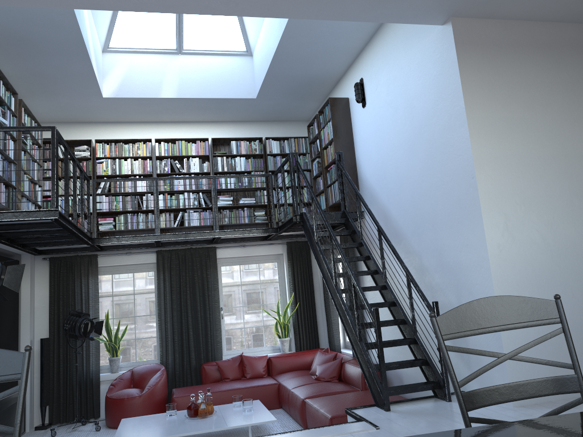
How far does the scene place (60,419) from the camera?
7.11 metres

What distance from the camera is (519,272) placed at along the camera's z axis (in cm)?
415

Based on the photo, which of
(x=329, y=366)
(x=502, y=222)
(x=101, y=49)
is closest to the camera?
(x=502, y=222)

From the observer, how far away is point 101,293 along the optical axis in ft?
25.7

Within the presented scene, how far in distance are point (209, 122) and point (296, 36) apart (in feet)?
10.0

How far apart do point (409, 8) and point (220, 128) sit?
16.0 feet

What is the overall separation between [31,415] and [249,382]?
3.06 meters

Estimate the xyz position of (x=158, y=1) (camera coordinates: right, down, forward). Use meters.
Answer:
(-1.03, -1.52, 3.90)

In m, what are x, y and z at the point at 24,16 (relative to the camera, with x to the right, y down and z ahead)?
(-2.71, -1.84, 5.12)

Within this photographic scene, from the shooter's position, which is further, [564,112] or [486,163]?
[564,112]

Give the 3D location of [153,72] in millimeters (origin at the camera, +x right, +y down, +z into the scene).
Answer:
(-2047, -1865, 7481)

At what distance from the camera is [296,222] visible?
258 inches

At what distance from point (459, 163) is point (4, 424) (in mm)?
6002

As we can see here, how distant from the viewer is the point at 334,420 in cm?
485

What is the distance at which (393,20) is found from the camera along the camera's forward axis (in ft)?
14.7

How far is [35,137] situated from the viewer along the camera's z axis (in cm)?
681

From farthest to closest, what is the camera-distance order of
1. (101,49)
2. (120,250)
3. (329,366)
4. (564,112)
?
(120,250) > (101,49) > (329,366) > (564,112)

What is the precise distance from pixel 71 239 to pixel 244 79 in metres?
3.44

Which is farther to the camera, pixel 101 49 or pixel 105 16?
pixel 101 49

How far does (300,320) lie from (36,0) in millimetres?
5995

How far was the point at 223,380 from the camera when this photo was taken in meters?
7.30

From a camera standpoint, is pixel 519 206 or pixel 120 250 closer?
pixel 519 206

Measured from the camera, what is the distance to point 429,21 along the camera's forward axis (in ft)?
14.9
